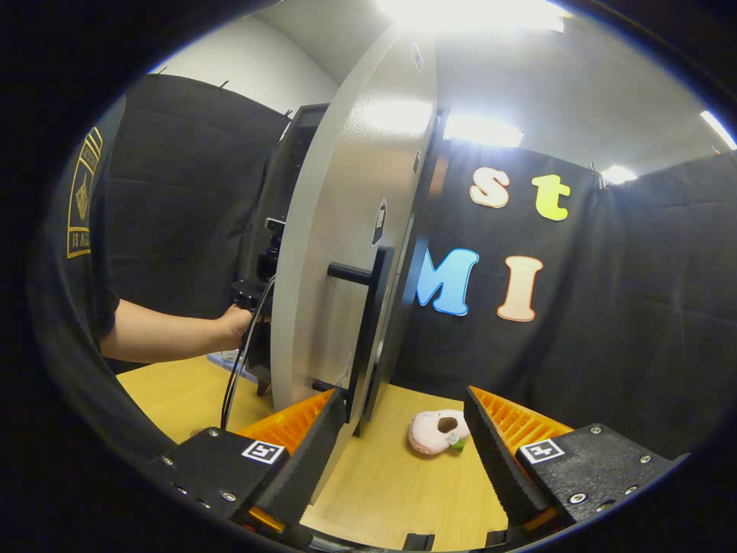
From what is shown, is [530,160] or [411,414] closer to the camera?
[411,414]

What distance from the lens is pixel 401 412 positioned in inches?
26.57

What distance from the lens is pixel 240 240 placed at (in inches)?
42.33

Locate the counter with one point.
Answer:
(388, 476)

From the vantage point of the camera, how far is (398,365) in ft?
3.251

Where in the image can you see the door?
(342, 253)

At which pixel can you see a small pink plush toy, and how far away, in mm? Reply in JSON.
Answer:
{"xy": [437, 432], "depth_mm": 492}

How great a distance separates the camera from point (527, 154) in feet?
3.245

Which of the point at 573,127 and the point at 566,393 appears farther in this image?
the point at 573,127

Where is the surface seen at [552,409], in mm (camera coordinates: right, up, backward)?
(685, -592, -609)

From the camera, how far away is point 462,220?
1052 millimetres

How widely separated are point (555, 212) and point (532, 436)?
1.250 m

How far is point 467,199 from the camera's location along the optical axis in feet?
3.510

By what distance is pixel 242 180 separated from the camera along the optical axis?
3.362ft

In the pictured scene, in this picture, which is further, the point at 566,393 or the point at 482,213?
the point at 482,213

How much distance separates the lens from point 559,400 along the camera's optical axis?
601 millimetres

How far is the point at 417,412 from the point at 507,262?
784 mm

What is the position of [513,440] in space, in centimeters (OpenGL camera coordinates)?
(5.8, -8.0, -6.8)

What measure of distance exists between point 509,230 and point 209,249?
1371 millimetres

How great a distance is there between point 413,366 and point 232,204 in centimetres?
118.8
